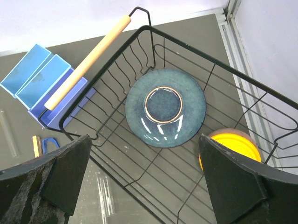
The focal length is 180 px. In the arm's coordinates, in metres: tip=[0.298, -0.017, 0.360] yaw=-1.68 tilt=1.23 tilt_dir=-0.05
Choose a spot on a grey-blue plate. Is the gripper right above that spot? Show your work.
Grey-blue plate: at (165, 107)
Going straight down, the gripper lands at: (165, 167)
Gap right in the picture ≈ 0.006 m
Gap up in the picture ≈ 0.138 m
Picture right, in the arm's axes = (cos(yaw), sin(yaw)) = (cos(-1.68), sin(-1.68)) = (-0.109, -0.994)
Picture up, in the arm's axes = (-sin(yaw), cos(yaw)) = (0.994, -0.109)
Move = gap right × picture right + gap up × picture up = 0.006 × (-0.109, -0.994) + 0.138 × (0.994, -0.109) = (0.137, -0.021) m
Target = tip + move = (0.298, -0.017) + (0.137, -0.021) = (0.435, -0.038) m
Distance to move = √(0.137² + (-0.021)²) = 0.139 m
Lined up (within 0.02 m)? 0.139 ≥ 0.02, so no
